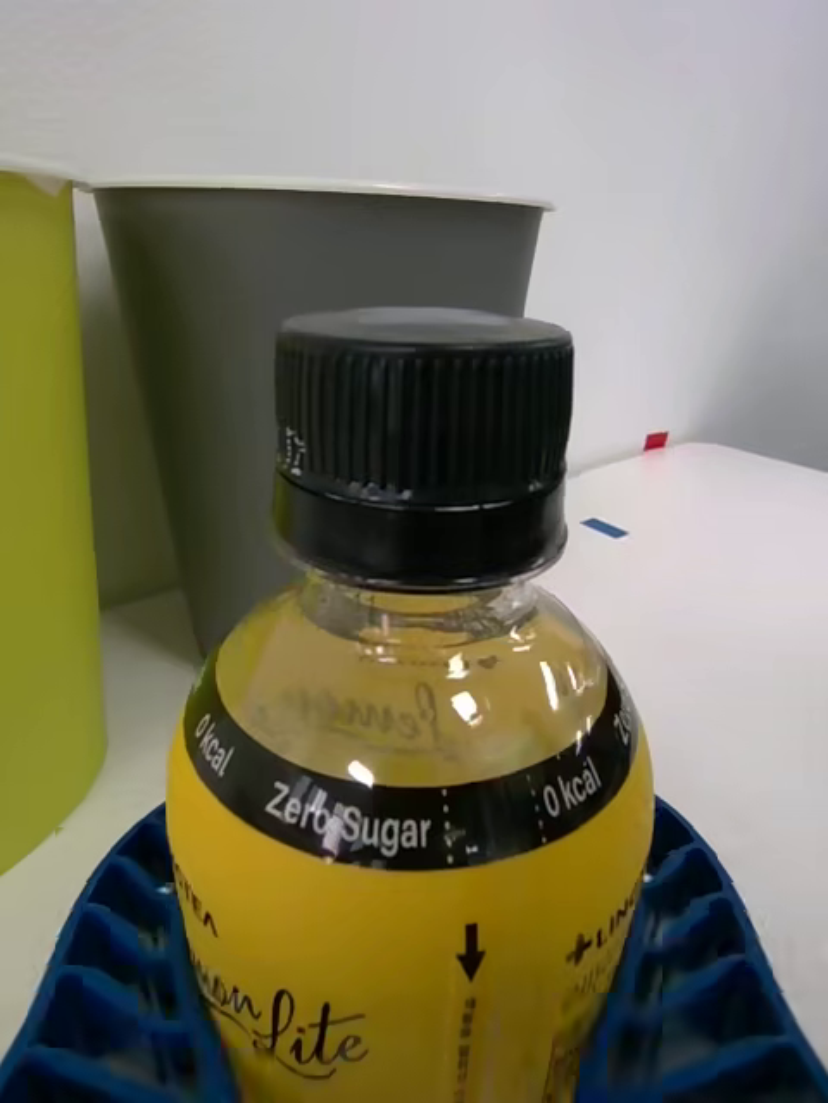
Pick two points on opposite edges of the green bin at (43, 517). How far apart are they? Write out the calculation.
True size ≈ 22.8 cm
Opposite edges: (53, 176), (53, 831)
Size in the image = 831 − 176 = 655 px
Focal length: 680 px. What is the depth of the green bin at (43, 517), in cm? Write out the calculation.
Depth = focal length × true size ÷ size in the image = 680 × 22.8 ÷ 655 = 23.7 cm
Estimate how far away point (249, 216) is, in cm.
22.5
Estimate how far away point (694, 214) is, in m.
0.633
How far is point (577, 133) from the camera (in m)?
0.512
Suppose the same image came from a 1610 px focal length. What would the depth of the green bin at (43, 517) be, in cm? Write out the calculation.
Depth = focal length × true size ÷ size in the image = 1610 × 22.8 ÷ 655 = 56.0 cm
